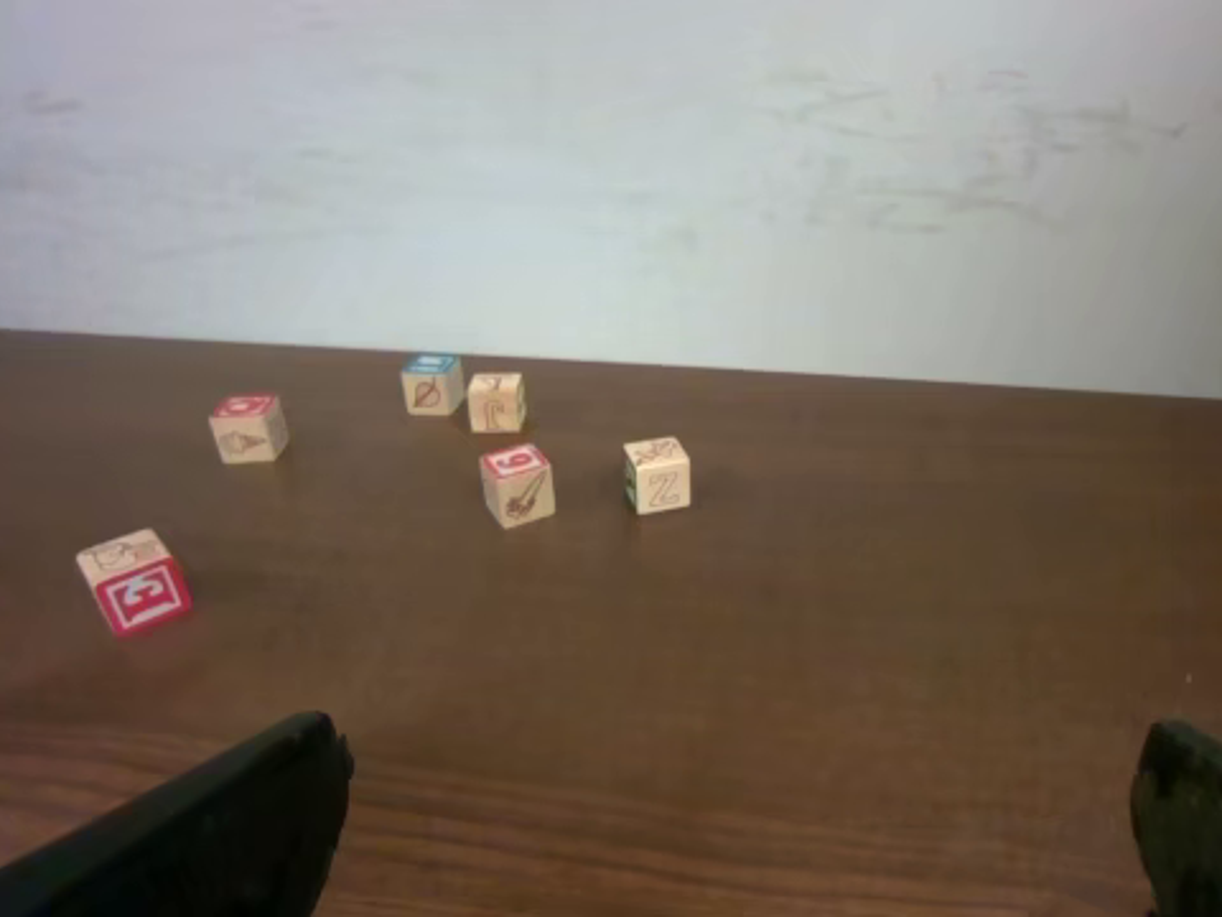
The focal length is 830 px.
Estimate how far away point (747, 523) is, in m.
0.450
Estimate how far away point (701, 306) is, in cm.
61.0
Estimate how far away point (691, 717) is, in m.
0.328
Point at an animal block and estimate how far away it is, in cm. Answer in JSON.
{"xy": [434, 383], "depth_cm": 54.3}
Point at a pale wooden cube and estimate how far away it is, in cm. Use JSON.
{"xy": [655, 459], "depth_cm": 44.6}
